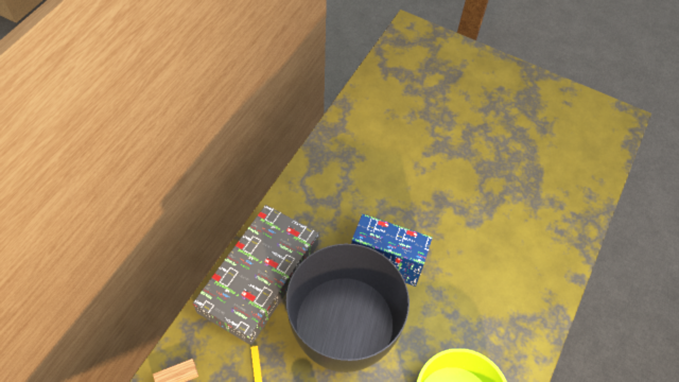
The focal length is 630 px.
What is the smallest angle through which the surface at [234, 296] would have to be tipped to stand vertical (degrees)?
approximately 90°
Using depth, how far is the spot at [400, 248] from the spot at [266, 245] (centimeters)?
approximately 26 centimeters
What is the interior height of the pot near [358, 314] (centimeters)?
approximately 12 centimeters
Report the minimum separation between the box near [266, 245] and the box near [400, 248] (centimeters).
approximately 7 centimeters
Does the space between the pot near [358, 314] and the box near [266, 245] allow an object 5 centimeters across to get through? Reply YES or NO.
NO
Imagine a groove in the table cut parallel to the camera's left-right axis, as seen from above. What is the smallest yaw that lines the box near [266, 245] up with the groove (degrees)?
approximately 60°
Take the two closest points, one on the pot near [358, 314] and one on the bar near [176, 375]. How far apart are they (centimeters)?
approximately 18 centimeters
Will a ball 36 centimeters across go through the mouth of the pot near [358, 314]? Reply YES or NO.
NO
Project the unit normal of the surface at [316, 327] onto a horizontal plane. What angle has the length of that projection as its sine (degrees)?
approximately 0°
